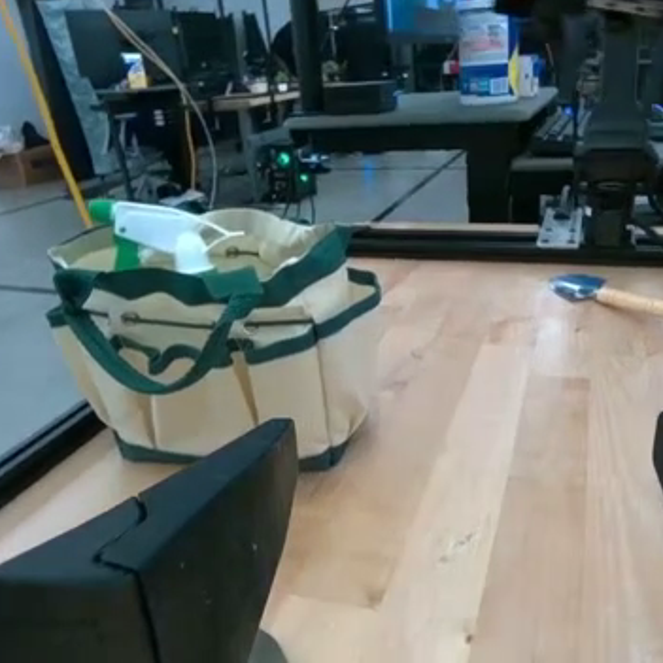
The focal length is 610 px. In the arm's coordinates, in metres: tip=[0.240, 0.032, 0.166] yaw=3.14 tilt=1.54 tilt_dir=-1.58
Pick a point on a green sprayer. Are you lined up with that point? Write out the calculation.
Green sprayer: at (172, 227)
Spot straight below the gripper: below the image
Gap right in the image ≈ -0.150 m
Gap up in the image ≈ 0.256 m
Image right, in the arm's axes = (cos(yaw), sin(yaw)) = (cos(3.14), sin(3.14)) = (-1.000, 0.002)
Image up, in the arm's axes = (-sin(yaw), cos(yaw)) = (-0.002, -1.000)
Move = gap right × image right + gap up × image up = -0.150 × (-1.000, 0.002) + 0.256 × (-0.002, -1.000) = (0.149, -0.256) m
Target = tip + move = (0.240, 0.032) + (0.149, -0.256) = (0.389, -0.224) m
Length of the move = √(0.149² + (-0.256)²) = 0.296 m
Lined up (within 0.02 m)? 0.296 ≥ 0.02, so no
